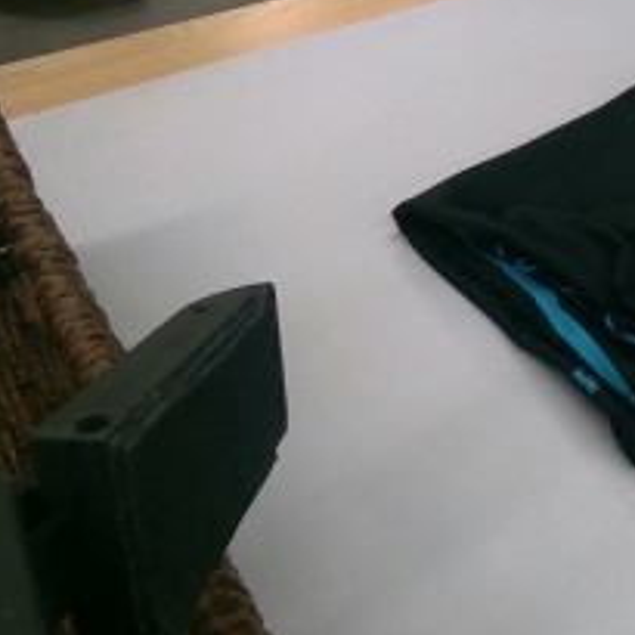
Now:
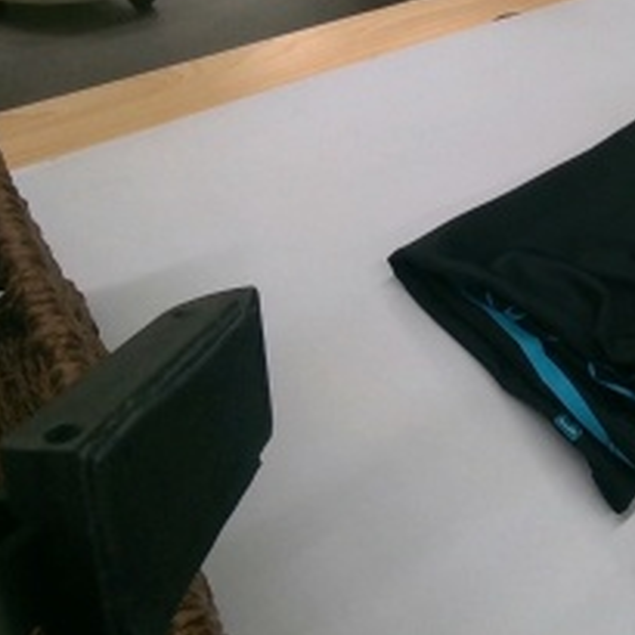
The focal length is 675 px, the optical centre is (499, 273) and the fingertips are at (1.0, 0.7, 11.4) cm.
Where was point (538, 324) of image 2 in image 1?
[552, 276]
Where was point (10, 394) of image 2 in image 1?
out of view
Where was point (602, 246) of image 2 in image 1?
[616, 199]
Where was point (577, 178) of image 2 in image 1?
[589, 133]
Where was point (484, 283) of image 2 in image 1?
[495, 234]
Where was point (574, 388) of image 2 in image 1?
[592, 340]
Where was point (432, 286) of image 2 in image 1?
[438, 239]
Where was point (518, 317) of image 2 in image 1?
[531, 269]
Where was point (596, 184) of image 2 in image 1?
[609, 139]
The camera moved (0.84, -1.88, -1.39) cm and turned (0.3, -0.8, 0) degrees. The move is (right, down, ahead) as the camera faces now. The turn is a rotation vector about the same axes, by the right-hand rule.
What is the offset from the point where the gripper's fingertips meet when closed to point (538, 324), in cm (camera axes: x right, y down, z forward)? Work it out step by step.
Same point in image 1: (552, 276)
Lens distortion: small
Without the rotation = (552, 276) rotated by (-0.3, 0.8, 0) degrees = (561, 280)
Shift in y = 280 - 324 = -44 px
Pixels from centre = 280 - 273 = 7 px
Depth = (focal length * move down - pixels from centre * move ahead) / shift = (675 * (-1.88) - 7 * (-1.39)) / (-44) = (-1269 - (-9.73)) / (-44) = -1259.27 / (-44) = 28.6 cm
Right of the camera = (x - centre x) * depth / focal length = (538 - 499) * 28.6 / 675 = 1.7 cm
Down from the camera = (y - centre y) * depth / focal length = (324 - 273) * 28.6 / 675 = 2.2 cm
From the fingertips = (right, down, depth) - fingertips = (1.7, 2.2, 28.6) - (1.0, 0.7, 11.4) = (0.7, 1.5, 17.2) cm
Between the fingers? no
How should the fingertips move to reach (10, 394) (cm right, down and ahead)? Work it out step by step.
Same point in image 1: out of view, so can't triangulate
Estimated depth ~ 25.3 cm
Right of the camera ~ -18.5 cm
Down from the camera ~ 4.6 cm
From the fingertips = (right, down, depth) - fingertips = (-18.5, 4.6, 25.3) - (1.0, 0.7, 11.4) = (-19.5, 3.9, 13.9) cm
Between the fingers? no
